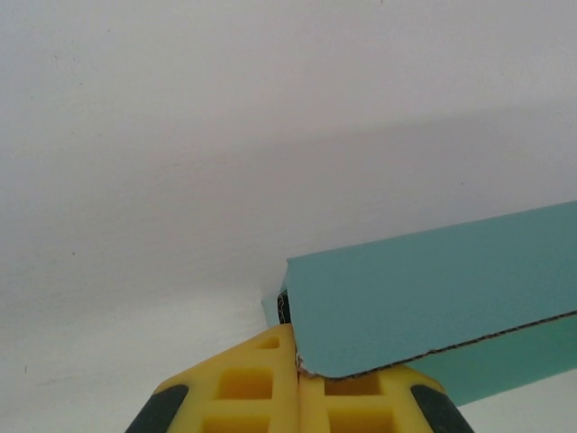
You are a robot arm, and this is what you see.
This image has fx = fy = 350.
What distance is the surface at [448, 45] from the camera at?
approximately 241 millimeters

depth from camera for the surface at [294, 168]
approximately 210 millimeters

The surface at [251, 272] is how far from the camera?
approximately 195 millimeters

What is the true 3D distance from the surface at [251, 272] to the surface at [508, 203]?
approximately 168 millimeters

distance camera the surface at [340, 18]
approximately 233 millimeters

